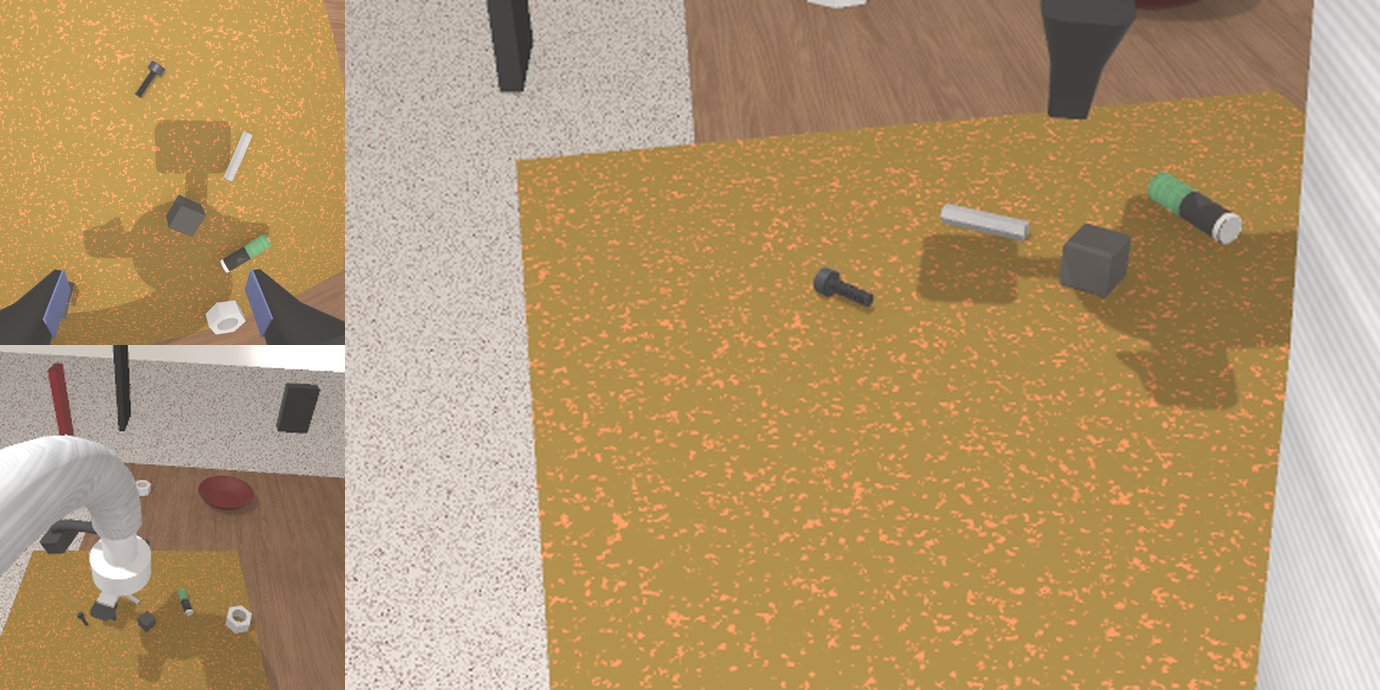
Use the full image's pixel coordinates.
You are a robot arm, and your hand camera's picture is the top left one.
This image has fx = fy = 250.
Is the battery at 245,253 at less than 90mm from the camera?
No

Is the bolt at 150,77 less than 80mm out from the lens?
No

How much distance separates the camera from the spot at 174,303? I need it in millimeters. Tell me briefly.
About 255mm from the camera.

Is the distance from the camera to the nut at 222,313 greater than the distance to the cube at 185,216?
Yes

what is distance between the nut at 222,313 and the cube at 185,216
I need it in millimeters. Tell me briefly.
Roughly 142mm.

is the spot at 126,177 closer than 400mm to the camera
Yes

